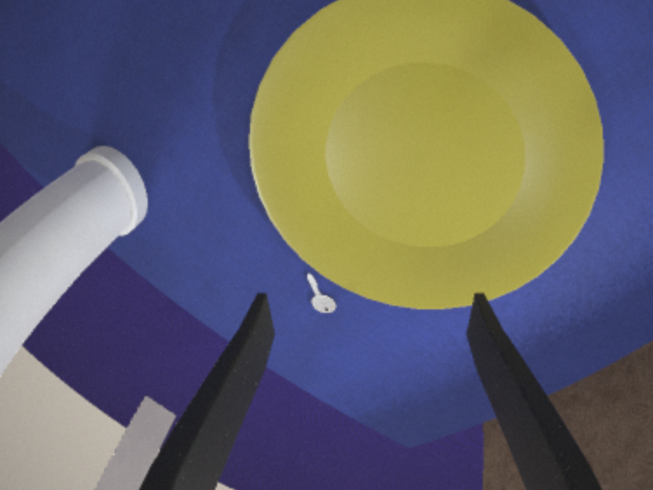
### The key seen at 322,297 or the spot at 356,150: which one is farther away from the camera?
I think the key seen at 322,297.

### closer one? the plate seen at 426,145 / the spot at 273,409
The closer one is the plate seen at 426,145.

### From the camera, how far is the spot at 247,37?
Roughly 8.9 inches.

